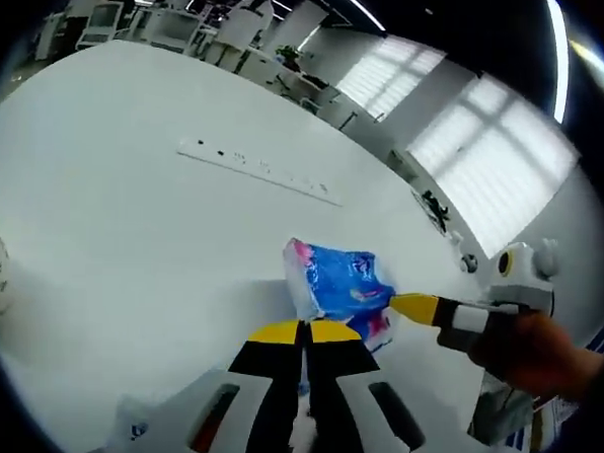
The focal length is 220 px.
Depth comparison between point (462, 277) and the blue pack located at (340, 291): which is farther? It's point (462, 277).
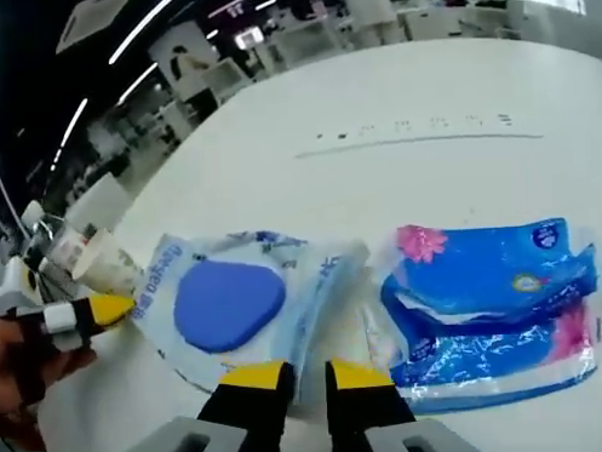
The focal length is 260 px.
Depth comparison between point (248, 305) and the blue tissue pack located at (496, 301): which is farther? It's point (248, 305).
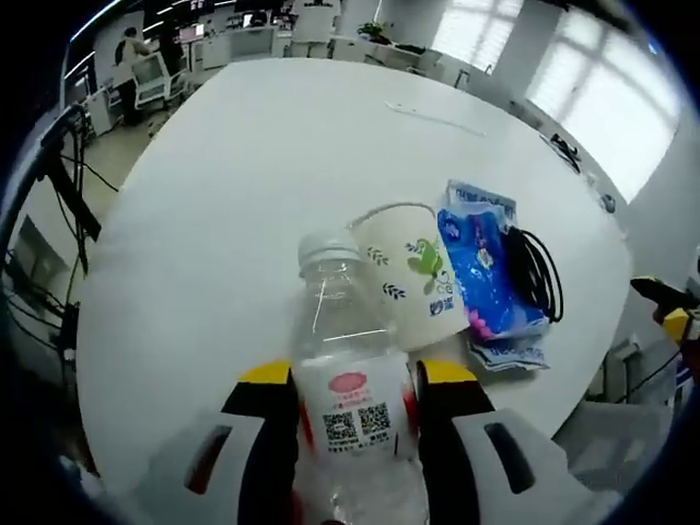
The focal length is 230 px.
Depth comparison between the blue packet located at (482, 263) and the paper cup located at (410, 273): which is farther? It's the blue packet.
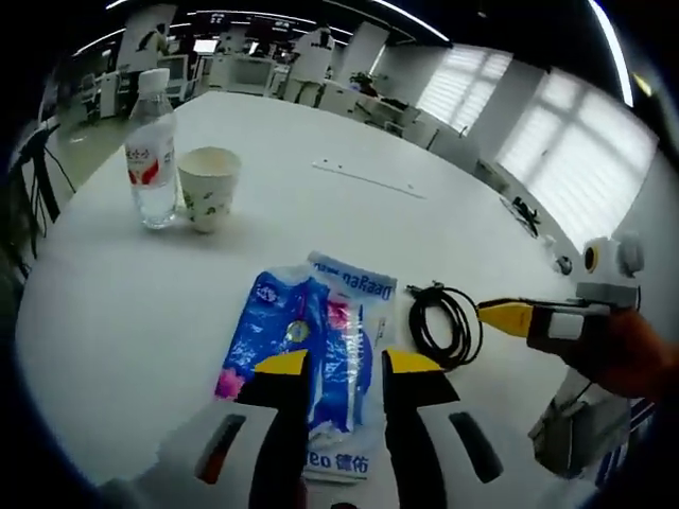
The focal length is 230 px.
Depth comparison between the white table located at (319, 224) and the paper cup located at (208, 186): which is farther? It's the white table.
